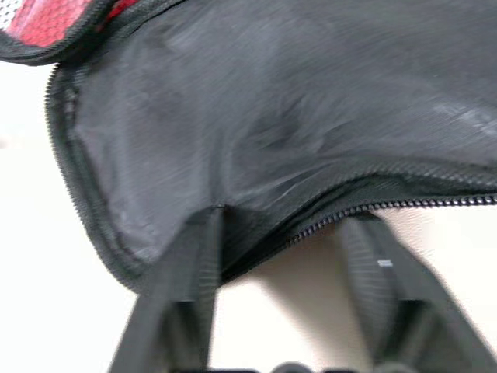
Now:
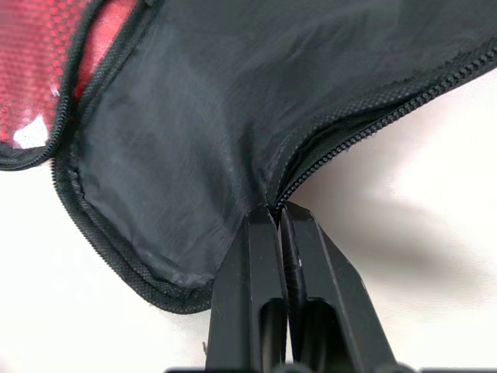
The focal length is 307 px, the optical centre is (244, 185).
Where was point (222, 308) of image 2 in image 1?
on the gripper
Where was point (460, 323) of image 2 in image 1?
out of view
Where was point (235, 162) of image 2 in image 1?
moved
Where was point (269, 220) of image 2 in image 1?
on the gripper
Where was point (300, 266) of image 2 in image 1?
on the gripper
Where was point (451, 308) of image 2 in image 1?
out of view
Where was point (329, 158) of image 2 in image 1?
on the gripper
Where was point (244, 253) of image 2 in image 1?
on the gripper
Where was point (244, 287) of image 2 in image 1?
on the gripper
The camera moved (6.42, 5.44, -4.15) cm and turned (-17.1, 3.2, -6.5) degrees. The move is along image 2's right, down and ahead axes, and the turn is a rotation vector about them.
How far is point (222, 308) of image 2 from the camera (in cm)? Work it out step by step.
Match in image 1: it moves with the camera, so can't triangulate
Depth by eye ~ 5.9 cm
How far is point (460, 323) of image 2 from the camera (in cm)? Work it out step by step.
Match in image 1: out of view, so can't triangulate
Depth by eye ~ 10.8 cm
